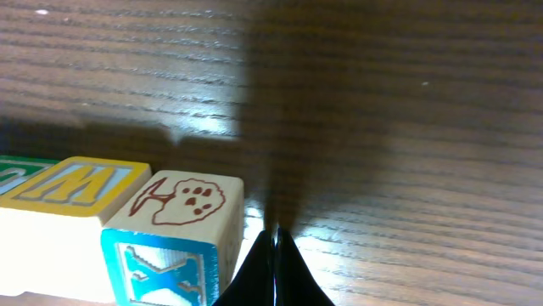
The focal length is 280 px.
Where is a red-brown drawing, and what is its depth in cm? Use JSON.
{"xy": [197, 199], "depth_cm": 8.0}
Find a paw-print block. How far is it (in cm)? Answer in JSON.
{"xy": [172, 234], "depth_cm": 6.8}
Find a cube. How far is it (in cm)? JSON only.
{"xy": [57, 208], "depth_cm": 7.2}
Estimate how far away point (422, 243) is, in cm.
9.4
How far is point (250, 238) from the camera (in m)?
0.10
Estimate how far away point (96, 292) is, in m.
0.08
